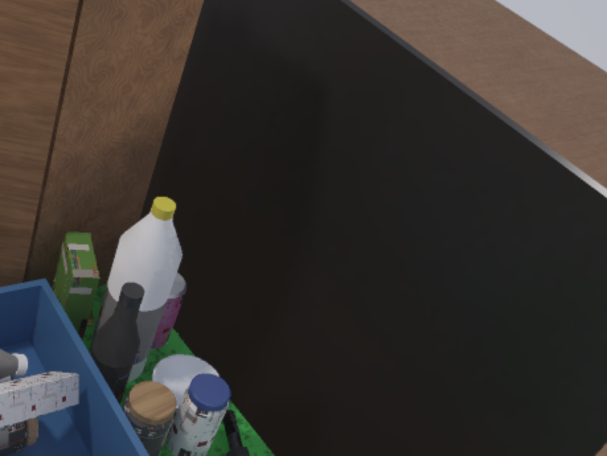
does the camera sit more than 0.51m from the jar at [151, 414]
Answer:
yes
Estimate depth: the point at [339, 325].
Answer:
It's roughly 1.47m from the lens.
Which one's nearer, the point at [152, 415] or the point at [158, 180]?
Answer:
That's the point at [152, 415].
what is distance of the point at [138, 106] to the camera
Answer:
1.15m or so.
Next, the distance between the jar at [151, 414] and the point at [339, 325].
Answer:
Roughly 0.47m.
